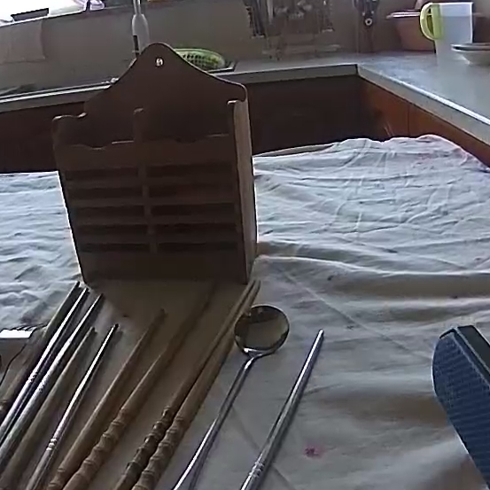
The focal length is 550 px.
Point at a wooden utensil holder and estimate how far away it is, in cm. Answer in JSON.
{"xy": [161, 182], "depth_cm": 38.3}
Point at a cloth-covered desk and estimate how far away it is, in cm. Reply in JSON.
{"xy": [414, 235], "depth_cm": 42.4}
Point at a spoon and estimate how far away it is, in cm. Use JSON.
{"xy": [260, 329], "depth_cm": 30.9}
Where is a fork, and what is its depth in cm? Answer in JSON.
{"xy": [15, 350], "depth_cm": 32.0}
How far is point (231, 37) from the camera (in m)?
1.825
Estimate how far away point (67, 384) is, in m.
0.287
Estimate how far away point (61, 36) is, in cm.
187.8
